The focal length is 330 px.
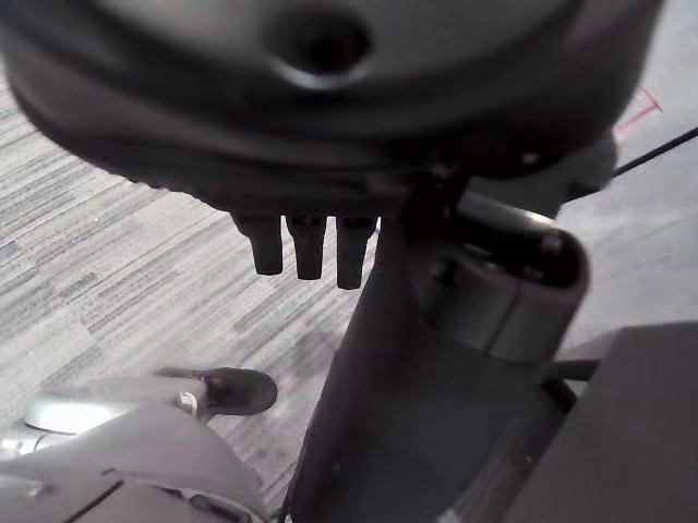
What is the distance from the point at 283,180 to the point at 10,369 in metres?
0.71

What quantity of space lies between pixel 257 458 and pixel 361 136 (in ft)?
2.09

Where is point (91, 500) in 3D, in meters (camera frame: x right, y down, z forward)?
(-0.106, 0.093, 0.134)

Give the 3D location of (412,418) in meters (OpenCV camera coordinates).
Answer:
(0.014, 0.033, 0.075)

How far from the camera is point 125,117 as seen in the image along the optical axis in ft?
0.16

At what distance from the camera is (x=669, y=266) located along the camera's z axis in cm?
44.2

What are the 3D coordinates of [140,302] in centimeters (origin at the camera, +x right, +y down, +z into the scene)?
(-36.7, 5.0, 57.6)

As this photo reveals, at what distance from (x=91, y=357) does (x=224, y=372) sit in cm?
22.3

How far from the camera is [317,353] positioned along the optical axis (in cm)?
62.3

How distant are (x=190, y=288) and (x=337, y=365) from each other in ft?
1.92

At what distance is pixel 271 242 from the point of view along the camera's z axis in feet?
0.46

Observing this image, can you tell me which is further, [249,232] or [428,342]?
[249,232]

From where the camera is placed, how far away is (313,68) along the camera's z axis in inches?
1.68

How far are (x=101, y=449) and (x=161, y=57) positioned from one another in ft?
0.69

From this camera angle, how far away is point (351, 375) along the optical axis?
0.08 metres

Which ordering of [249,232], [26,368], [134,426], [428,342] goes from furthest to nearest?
1. [26,368]
2. [134,426]
3. [249,232]
4. [428,342]

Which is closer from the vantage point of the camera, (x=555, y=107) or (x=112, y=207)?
(x=555, y=107)

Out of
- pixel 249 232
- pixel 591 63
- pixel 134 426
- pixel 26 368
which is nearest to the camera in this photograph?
pixel 591 63

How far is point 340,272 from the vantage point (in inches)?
5.91

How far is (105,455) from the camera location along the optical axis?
6.69 inches

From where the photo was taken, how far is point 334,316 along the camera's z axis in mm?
645

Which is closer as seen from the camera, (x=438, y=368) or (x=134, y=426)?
(x=438, y=368)

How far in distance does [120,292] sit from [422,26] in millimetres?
675
